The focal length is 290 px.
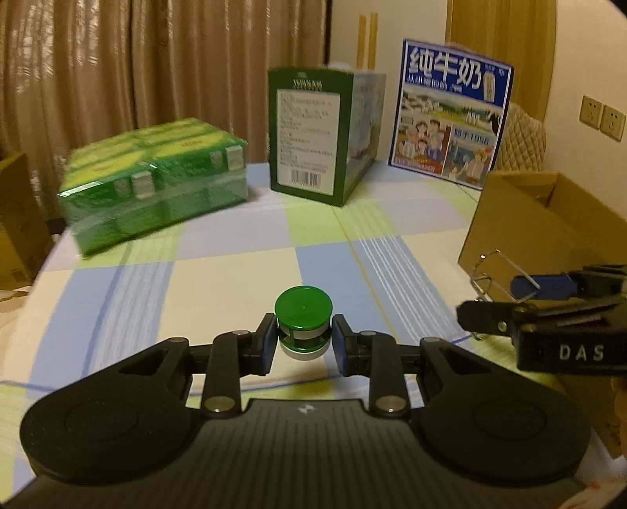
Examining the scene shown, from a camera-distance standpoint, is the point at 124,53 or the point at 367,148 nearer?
the point at 367,148

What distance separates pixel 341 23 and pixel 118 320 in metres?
1.258

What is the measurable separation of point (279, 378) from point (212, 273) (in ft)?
0.468

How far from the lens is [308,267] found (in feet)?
1.062

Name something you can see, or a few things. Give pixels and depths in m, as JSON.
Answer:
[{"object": "checked tablecloth", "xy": [235, 270], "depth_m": 0.312}, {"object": "green cap", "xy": [303, 313], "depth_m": 0.139}]

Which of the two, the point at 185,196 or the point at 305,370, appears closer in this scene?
the point at 305,370

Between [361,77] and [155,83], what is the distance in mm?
1072

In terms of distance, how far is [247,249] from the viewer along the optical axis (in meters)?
0.342

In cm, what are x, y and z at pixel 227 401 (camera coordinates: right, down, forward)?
(-1.9, 3.6, 6.1)

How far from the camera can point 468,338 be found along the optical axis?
24.7cm

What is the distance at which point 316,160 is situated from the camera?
1.331ft

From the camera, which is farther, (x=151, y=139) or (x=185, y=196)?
(x=151, y=139)

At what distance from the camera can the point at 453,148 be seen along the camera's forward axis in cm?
51.0

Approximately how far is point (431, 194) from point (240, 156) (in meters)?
0.341

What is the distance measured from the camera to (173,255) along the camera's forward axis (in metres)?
0.325

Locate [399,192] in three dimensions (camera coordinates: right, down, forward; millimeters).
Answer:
(165, -101, 494)

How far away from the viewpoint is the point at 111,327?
0.762 feet

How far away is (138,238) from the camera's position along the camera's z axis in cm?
34.6
